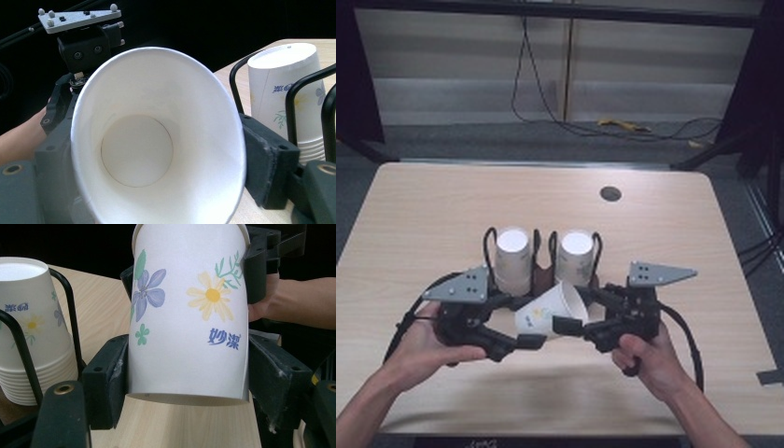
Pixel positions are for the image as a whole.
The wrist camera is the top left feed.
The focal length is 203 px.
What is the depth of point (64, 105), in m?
0.174
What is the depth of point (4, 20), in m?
0.889
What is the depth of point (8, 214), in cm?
4.7
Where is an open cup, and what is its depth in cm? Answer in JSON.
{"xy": [137, 149], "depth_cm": 13.3}
